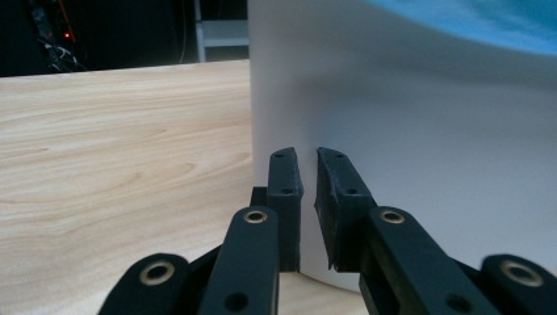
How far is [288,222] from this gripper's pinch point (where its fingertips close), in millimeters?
38

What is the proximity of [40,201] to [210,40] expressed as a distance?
1.55 metres

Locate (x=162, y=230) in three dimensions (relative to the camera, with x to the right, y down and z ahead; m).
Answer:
(-0.078, 0.049, 0.190)

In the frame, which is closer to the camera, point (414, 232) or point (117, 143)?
point (414, 232)

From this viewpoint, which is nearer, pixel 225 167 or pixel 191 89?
pixel 225 167

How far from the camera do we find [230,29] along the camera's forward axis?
62.76 inches

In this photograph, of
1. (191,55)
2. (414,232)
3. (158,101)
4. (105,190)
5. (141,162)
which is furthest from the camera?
(191,55)

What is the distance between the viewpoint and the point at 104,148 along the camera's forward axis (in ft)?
0.83

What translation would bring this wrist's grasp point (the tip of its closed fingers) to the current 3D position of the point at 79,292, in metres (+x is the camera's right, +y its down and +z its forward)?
(-0.118, 0.066, 0.041)

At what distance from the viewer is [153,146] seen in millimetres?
261

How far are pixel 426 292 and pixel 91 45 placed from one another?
5.950ft

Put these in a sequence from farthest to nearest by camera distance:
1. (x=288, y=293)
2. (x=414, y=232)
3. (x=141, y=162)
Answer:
(x=141, y=162), (x=288, y=293), (x=414, y=232)

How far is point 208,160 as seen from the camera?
0.25m

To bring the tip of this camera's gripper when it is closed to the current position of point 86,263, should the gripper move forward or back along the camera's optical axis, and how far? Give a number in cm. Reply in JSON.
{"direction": "forward", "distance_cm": 5.4}

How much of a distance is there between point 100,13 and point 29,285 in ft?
5.13

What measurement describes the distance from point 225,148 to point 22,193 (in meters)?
0.15

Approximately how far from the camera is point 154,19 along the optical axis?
1.30 m

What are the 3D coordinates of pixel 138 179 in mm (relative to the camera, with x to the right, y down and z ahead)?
(-111, 17, 226)

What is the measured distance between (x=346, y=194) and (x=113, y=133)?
0.27 m

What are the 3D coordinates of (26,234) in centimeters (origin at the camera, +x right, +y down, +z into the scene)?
(-16.0, 4.9, 18.0)

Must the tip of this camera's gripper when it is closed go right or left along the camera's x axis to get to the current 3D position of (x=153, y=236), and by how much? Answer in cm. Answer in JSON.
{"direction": "left", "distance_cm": 9.1}

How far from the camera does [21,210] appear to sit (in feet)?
0.64

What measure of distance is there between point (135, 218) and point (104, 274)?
0.04 m

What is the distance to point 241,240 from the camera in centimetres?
6.1

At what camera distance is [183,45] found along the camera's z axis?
1.48 meters

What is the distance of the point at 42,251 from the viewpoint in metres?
0.17
